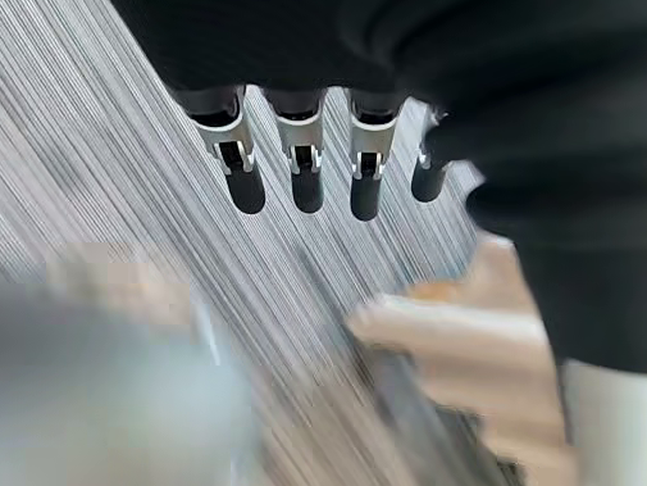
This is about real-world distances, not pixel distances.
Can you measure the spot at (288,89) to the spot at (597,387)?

8.7cm

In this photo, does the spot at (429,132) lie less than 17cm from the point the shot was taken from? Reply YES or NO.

YES

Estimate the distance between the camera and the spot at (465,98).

6.3cm

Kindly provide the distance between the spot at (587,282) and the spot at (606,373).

1.9cm

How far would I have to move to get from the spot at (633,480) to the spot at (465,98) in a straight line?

7.8cm

